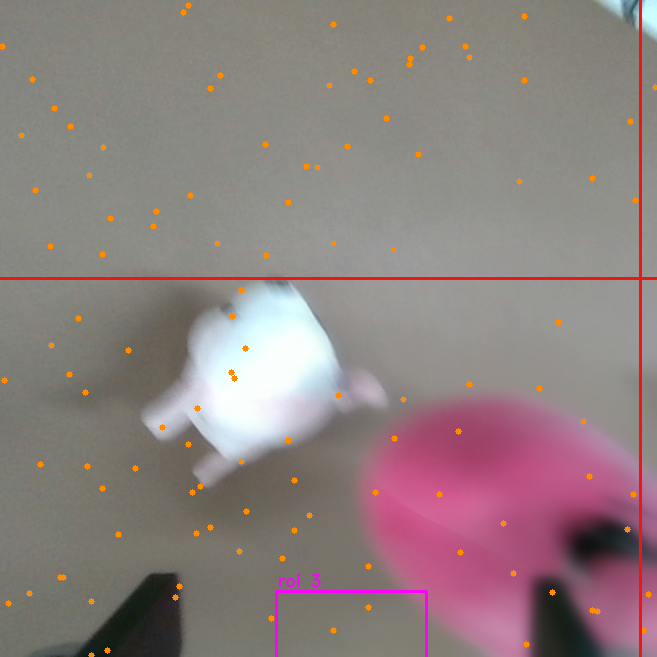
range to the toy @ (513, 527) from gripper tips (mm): 179
